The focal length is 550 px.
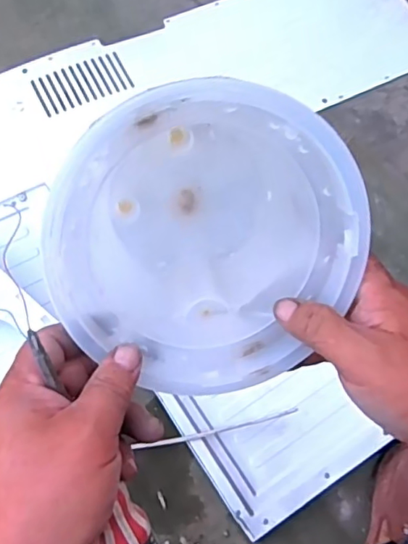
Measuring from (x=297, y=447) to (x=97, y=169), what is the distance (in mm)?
558

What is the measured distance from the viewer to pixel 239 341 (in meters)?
0.342

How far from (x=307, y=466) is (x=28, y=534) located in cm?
54.4

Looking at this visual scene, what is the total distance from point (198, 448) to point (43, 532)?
0.521 metres

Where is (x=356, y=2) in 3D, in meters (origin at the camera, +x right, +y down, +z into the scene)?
(0.269, -0.478, 1.003)

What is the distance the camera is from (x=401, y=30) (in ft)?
3.308

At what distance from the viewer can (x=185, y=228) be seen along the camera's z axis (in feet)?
1.345

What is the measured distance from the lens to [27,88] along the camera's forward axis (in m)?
0.910

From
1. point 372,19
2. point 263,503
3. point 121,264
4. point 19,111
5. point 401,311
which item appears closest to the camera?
point 401,311

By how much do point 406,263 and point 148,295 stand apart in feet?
1.842

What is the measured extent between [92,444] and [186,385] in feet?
0.274

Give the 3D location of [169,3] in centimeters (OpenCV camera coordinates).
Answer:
(-6.4, -47.8, 99.5)

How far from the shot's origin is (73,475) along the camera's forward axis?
0.810ft

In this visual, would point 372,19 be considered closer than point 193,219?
No

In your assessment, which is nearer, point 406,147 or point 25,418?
point 25,418

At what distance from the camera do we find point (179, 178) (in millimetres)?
401

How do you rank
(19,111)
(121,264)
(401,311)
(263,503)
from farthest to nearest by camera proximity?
1. (19,111)
2. (263,503)
3. (121,264)
4. (401,311)

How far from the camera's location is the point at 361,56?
38.47 inches

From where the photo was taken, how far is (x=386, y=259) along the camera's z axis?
851 millimetres

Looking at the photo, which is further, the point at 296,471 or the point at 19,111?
the point at 19,111

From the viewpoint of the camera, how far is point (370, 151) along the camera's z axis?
91.1cm

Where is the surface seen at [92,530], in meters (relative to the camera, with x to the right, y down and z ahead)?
(-0.051, 0.119, 0.247)

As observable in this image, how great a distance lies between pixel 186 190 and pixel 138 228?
4.5 centimetres
